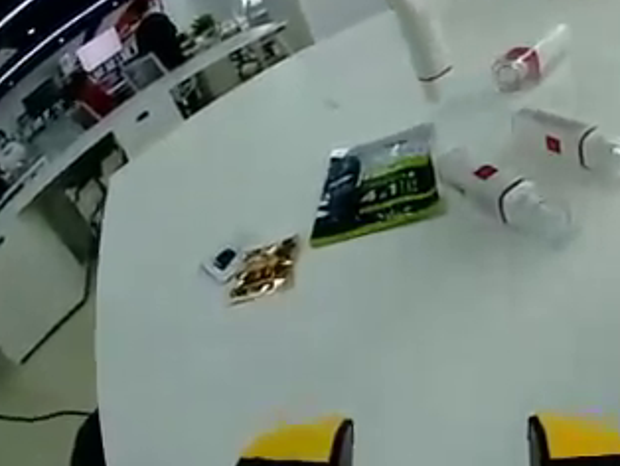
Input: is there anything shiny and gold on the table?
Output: yes, there's a small shiny gold packet on it.
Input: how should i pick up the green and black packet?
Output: grip it gently by an edge so you don't crush or tear it.
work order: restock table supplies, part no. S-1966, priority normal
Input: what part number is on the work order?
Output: the part number is S-1966.
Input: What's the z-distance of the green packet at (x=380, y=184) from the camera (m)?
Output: Close to 0.379 m.
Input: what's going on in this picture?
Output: a few packets and some white bottle-like containers are lying on a white table in what looks like an office, with yellow-tipped gripper parts at the bottom edge.
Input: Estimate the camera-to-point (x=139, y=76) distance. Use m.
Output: Approximately 3.533 m.
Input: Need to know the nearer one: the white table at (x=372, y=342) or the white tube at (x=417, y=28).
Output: The white table is in front.
